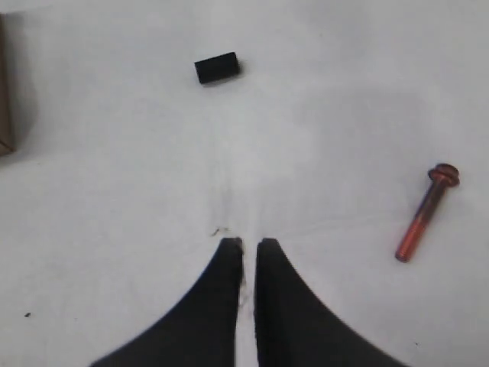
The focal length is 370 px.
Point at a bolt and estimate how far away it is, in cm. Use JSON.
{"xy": [427, 212], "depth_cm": 25.4}
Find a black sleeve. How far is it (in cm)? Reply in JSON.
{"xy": [217, 67], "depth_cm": 29.6}
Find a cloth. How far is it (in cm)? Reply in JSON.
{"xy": [115, 153], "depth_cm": 28.3}
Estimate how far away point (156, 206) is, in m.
0.267
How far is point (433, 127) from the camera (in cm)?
28.4
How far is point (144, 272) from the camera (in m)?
0.250
